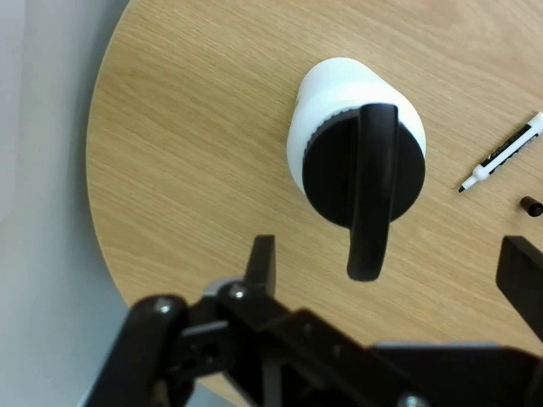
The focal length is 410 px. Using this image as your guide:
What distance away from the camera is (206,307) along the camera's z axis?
0.384 feet

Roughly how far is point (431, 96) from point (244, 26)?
0.682 feet

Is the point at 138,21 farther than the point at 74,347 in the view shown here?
No

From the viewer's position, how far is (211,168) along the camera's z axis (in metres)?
0.486

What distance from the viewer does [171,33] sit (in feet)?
1.414

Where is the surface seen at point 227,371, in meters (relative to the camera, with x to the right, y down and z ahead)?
(-0.012, 0.047, 0.117)

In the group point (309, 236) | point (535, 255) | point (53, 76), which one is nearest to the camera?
point (535, 255)

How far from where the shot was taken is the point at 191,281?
0.555 metres

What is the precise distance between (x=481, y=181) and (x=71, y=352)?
0.649 meters

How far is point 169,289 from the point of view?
563 millimetres

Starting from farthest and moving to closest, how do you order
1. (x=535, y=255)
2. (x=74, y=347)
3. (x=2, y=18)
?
(x=74, y=347) > (x=2, y=18) > (x=535, y=255)

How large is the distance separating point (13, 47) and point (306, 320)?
1.117 ft

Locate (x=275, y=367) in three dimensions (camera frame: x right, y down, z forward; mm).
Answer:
(1, 38, 95)

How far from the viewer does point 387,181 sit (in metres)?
0.181

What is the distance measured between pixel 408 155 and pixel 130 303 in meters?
0.480

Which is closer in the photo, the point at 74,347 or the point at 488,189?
the point at 488,189

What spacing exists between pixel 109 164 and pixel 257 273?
41.6 cm

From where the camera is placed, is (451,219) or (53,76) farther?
(451,219)

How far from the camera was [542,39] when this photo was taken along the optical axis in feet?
1.308

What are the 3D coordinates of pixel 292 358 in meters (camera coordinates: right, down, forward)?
(0.004, 0.032, 0.086)

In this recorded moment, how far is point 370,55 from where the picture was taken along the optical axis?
1.379 ft

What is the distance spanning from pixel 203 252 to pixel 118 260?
0.113 metres

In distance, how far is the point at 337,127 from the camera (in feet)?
0.708
